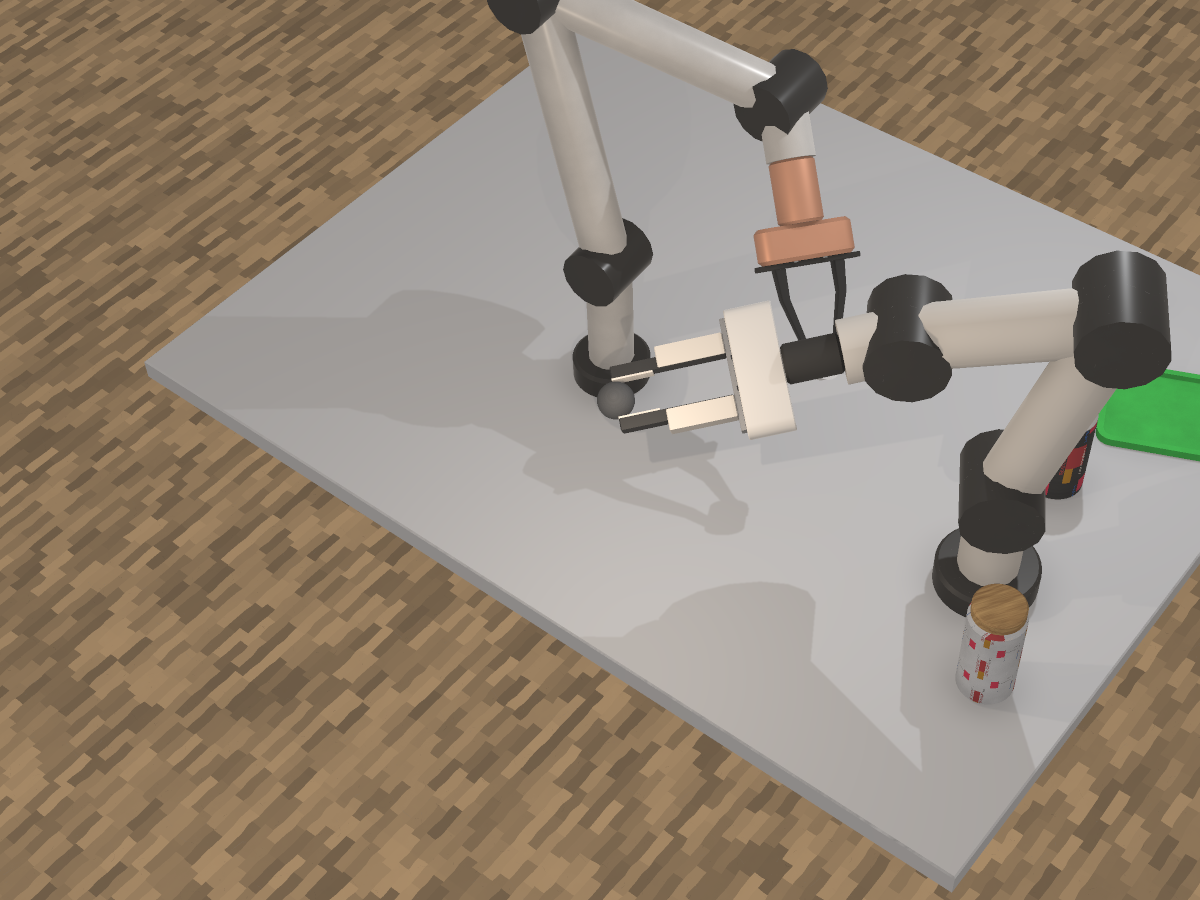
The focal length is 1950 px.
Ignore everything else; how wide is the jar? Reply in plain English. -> The jar measures 0.06 m across.
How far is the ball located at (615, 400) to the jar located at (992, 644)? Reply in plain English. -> The segment joining the ball located at (615, 400) and the jar located at (992, 644) has a length of 0.46 m.
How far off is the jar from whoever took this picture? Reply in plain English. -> The distance between the lens and the jar is 1.98 m.
